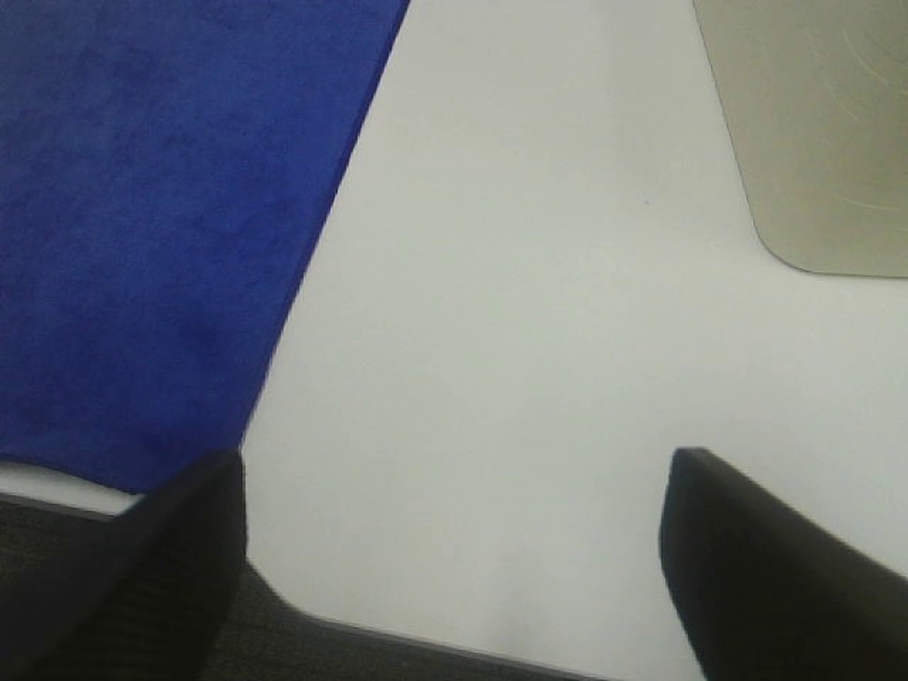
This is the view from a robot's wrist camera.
Prompt: Forward distance along the tool axis, fingertips to the blue towel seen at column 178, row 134 in inches? No need to be exact.
Response: 14 inches.

Prompt: how much to nudge the hand left or right for the blue towel
Use inches. No need to be exact.
Response: 7 inches left.

